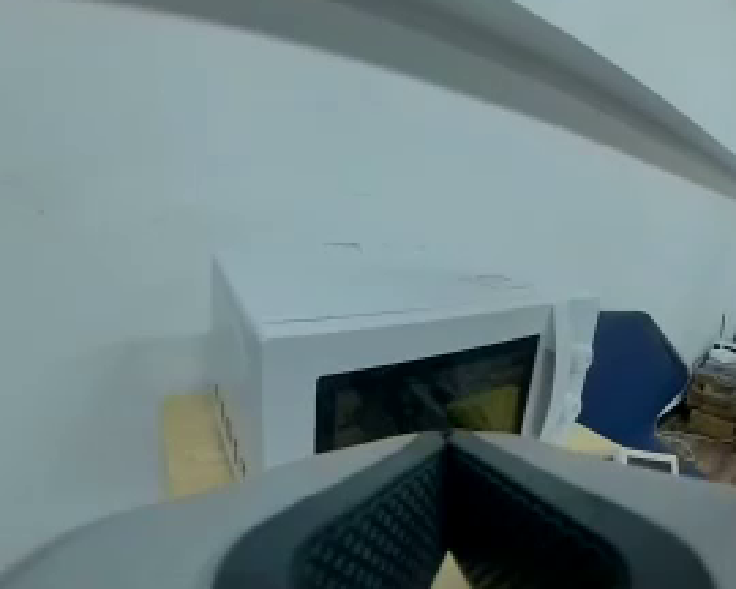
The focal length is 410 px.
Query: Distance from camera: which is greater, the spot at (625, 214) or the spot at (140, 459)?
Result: spot at (625, 214)
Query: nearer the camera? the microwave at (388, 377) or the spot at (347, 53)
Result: microwave at (388, 377)
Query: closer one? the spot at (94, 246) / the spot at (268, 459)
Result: spot at (268, 459)
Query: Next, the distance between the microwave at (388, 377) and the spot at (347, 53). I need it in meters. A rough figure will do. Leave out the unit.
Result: 0.60
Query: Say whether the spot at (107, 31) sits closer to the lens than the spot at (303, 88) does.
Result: yes
